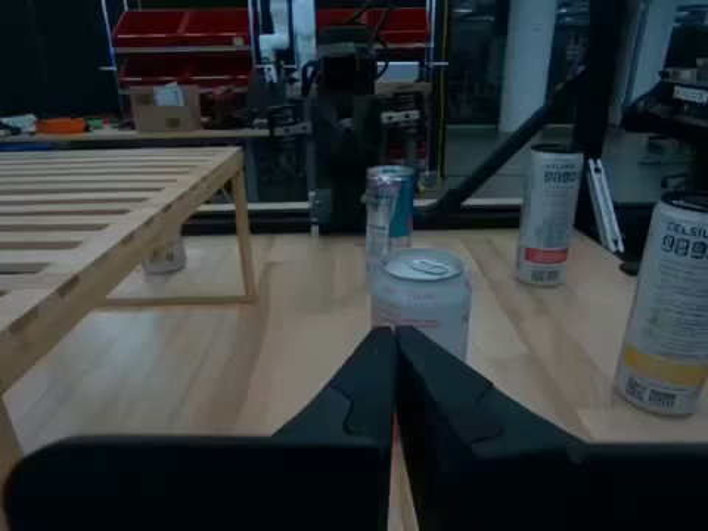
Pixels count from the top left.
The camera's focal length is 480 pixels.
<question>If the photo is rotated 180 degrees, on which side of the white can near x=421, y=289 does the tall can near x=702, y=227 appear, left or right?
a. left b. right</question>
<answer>a</answer>
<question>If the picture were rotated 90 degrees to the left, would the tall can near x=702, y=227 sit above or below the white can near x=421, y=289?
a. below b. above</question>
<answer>b</answer>
